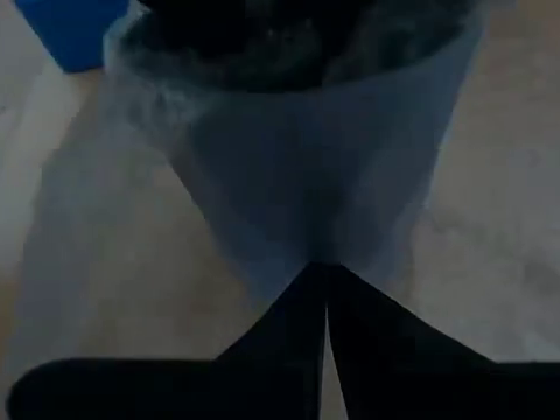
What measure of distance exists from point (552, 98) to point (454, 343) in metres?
0.226

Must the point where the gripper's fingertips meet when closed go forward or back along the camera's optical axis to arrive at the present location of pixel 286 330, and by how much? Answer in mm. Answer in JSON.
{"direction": "back", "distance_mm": 43}

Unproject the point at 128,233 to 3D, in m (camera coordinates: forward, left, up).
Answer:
(0.189, 0.075, -0.012)

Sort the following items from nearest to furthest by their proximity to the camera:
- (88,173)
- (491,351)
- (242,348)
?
(242,348) → (491,351) → (88,173)

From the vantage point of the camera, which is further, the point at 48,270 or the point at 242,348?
the point at 48,270

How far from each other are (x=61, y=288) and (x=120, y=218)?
0.042 metres

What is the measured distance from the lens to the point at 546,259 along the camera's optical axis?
171mm

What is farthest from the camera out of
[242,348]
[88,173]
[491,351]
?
[88,173]

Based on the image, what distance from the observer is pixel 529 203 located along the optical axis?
0.186 metres

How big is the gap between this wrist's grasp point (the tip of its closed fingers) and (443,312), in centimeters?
8.3

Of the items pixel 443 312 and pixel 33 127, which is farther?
pixel 33 127

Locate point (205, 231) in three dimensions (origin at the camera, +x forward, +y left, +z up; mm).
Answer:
(187, 37, -11)

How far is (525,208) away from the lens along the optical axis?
0.185 meters

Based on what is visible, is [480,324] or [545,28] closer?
[480,324]

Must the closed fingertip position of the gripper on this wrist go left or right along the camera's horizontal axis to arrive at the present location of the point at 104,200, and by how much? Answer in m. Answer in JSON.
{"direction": "left", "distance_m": 0.104}

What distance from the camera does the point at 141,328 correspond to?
0.542ft

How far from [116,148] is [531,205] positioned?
22.3 centimetres

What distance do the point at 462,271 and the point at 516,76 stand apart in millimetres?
141

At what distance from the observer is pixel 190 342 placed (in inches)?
6.35

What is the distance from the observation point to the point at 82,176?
8.15 inches

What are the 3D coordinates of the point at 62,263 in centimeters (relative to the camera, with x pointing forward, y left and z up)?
(18.3, 10.5, -2.6)

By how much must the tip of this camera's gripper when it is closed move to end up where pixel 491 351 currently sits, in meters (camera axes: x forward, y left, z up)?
(0.044, -0.075, -0.039)

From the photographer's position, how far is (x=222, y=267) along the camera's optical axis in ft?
0.582

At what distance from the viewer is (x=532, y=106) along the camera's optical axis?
21.8 centimetres

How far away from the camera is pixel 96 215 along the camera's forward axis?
19.5 cm

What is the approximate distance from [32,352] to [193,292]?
72 mm

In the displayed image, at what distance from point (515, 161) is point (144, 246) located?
7.79 inches
